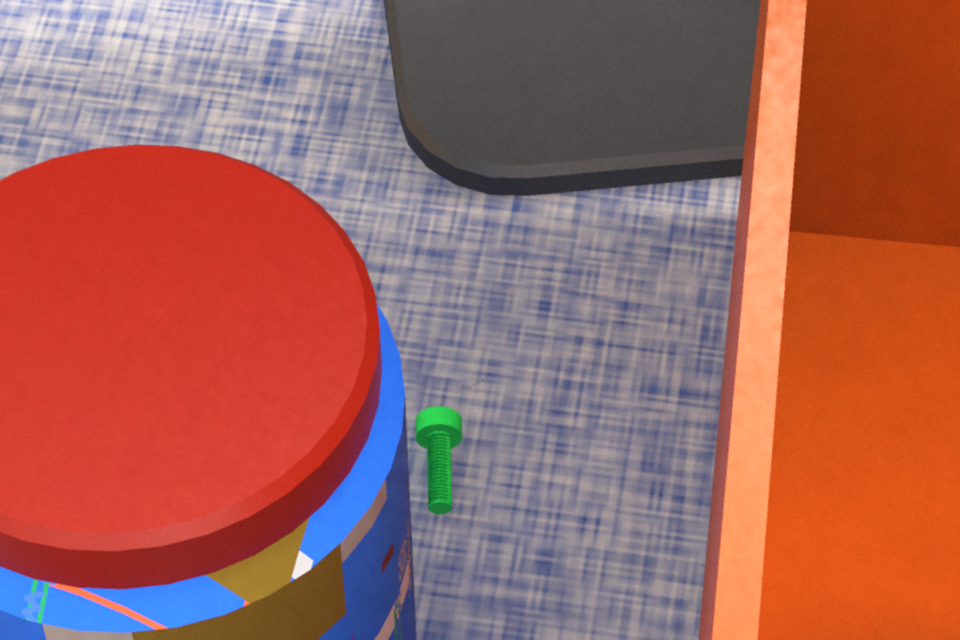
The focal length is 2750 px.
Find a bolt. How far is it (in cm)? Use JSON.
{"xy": [439, 443], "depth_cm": 55.4}
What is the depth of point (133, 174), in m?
0.459
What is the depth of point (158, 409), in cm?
43.0
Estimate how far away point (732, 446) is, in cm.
35.5
